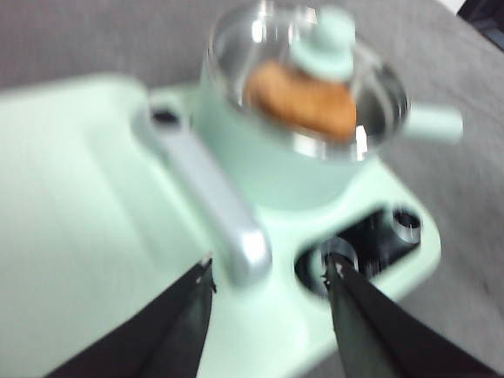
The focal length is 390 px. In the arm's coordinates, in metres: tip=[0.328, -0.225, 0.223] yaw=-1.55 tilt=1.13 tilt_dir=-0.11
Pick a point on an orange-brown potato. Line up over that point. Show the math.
Orange-brown potato: at (301, 98)
Where the gripper would land: (218, 359)
Gap right in the image ≈ 0.037 m
Gap up in the image ≈ 0.167 m
Image right, in the arm's axes = (cos(yaw), sin(yaw)) = (cos(-1.55), sin(-1.55)) = (0.021, -1.000)
Image up, in the arm's axes = (-sin(yaw), cos(yaw)) = (1.000, 0.021)
Move = gap right × image right + gap up × image up = 0.037 × (0.021, -1.000) + 0.167 × (1.000, 0.021) = (0.168, -0.033) m
Target = tip + move = (0.328, -0.225) + (0.168, -0.033) = (0.496, -0.258) m
Distance to move = √(0.168² + (-0.033)²) = 0.171 m
Lined up before the move (within 0.02 m)? 0.171 ≥ 0.02, so no
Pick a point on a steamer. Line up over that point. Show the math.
Steamer: at (282, 152)
Where the gripper would land: (218, 359)
Gap right in the image ≈ 0.023 m
Gap up in the image ≈ 0.115 m
Image right, in the arm's axes = (cos(yaw), sin(yaw)) = (cos(-1.55), sin(-1.55)) = (0.021, -1.000)
Image up, in the arm's axes = (-sin(yaw), cos(yaw)) = (1.000, 0.021)
Move = gap right × image right + gap up × image up = 0.023 × (0.021, -1.000) + 0.115 × (1.000, 0.021) = (0.115, -0.021) m
Target = tip + move = (0.328, -0.225) + (0.115, -0.021) = (0.443, -0.246) m
Distance to move = √(0.115² + (-0.021)²) = 0.117 m
Lined up before the move (within 0.02 m)? 0.117 ≥ 0.02, so no
